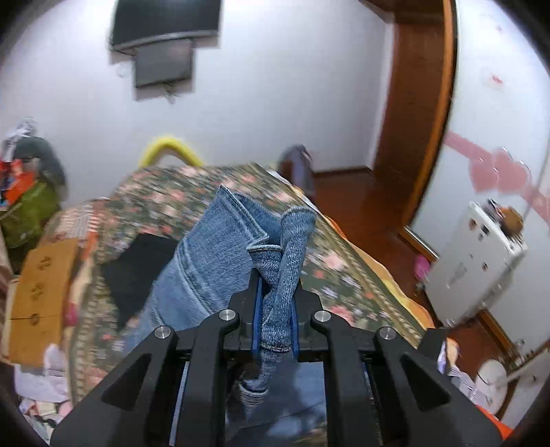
Please report the distance between the lens and the point at x=372, y=205. (Unit: cm) A rough figure will do.
The point at x=372, y=205 is at a depth of 178 centimetres.
Compute the depth of the point at x=270, y=131 in camera coordinates. (Unit: cm) A rough figure will do.
From the lens, the point at x=270, y=131 is about 160 centimetres away.
At what distance from the camera does the point at x=407, y=66 appear (cm)? A rough figure will do.
In this image, the depth of the point at x=407, y=66 is roughly 136 centimetres.
From the viewpoint of this shot, is the point at x=410, y=211 under 210 centimetres away?
yes
What's the depth of the point at x=360, y=286 in this frame (cm)? A rough figure will do.
From where the picture was taken, the point at x=360, y=286 is about 44 centimetres away.
